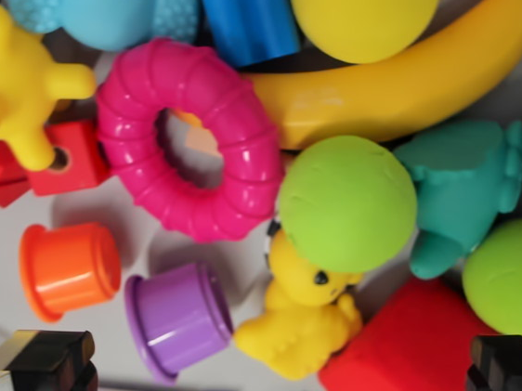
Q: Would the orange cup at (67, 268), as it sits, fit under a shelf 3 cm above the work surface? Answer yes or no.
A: no
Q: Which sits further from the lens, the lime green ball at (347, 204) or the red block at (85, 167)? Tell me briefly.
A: The red block is deeper.
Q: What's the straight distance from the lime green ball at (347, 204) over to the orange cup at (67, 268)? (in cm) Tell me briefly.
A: That's roughly 13.9 cm.
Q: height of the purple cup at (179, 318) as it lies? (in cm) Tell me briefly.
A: It's 5.6 cm tall.
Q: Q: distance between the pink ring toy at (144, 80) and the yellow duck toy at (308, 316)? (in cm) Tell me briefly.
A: Approximately 13.9 cm.
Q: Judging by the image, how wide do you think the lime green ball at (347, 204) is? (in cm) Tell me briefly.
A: Roughly 5.7 cm.
